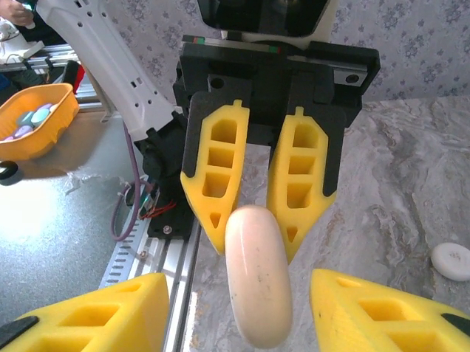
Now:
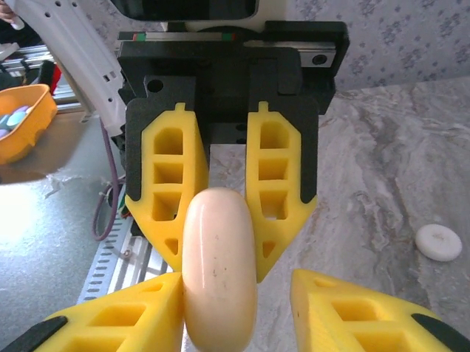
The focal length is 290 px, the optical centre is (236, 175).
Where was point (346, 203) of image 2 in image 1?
[362, 216]
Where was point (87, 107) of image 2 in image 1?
[108, 107]
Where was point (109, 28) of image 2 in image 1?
[134, 32]
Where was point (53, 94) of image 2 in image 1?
[75, 93]
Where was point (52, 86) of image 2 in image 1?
[75, 86]
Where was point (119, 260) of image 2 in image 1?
[135, 260]
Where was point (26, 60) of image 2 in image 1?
[50, 58]
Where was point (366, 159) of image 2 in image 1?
[383, 172]
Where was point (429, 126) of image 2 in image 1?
[448, 142]
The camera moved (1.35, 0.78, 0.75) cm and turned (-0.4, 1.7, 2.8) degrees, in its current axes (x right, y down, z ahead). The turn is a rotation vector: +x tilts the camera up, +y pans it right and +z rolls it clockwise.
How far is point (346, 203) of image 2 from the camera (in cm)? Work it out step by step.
Same point in image 1: (362, 216)
Lens distortion: small
With the camera's turn undone = (362, 216) rotated by (0.4, -1.7, -2.8) degrees = (354, 208)
Parallax in x = 354 - 346 = 8 px, too small to triangulate
Depth by eye ~ 43.9 cm
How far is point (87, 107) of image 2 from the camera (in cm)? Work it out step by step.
Same point in image 1: (108, 107)
Lens distortion: small
With the camera's turn undone = (108, 107) rotated by (0.4, -1.7, -2.8) degrees = (94, 111)
Parallax in x = 94 - 87 = 7 px, too small to triangulate
Depth by eye ~ 72.2 cm
